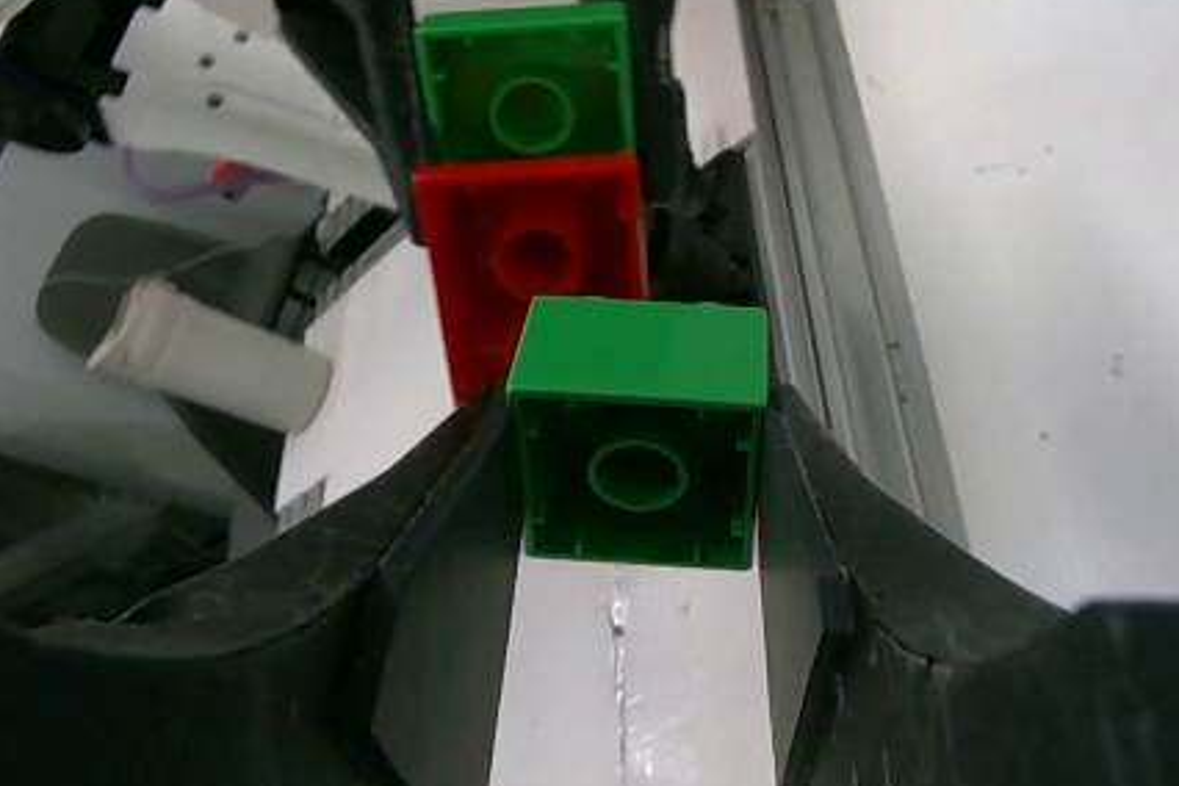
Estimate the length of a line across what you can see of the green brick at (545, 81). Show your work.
Real size ≈ 3.1 cm
Edge pixels: (425, 90), (629, 76)
Apparent size = sqrt((629 - 425)^2 + (90 - 76)^2) = 204 px
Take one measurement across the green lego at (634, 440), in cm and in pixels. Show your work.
Real size ≈ 3.6 cm
Edge pixels: (628, 560), (643, 303)
Apparent size = sqrt((643 - 628)^2 + (560 - 303)^2) = 257 px
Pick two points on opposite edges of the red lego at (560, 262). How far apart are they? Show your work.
Real size ≈ 3.2 cm
Edge pixels: (435, 287), (644, 246)
Apparent size = sqrt((644 - 435)^2 + (287 - 246)^2) = 213 px
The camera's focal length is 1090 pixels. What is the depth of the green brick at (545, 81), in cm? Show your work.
Depth = focal length * real size / apparent size = 1090 * 3.1 / 204 = 16.6 cm
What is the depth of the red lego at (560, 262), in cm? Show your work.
Depth = focal length * real size / apparent size = 1090 * 3.2 / 213 = 16.4 cm
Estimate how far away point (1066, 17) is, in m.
0.529
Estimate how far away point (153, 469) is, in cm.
288.7
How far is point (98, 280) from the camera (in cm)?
248.7
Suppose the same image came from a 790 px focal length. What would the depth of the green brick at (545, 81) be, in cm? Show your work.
Depth = focal length * real size / apparent size = 790 * 3.1 / 204 = 12.0 cm
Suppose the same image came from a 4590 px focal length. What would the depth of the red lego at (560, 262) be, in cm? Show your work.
Depth = focal length * real size / apparent size = 4590 * 3.2 / 213 = 69.0 cm
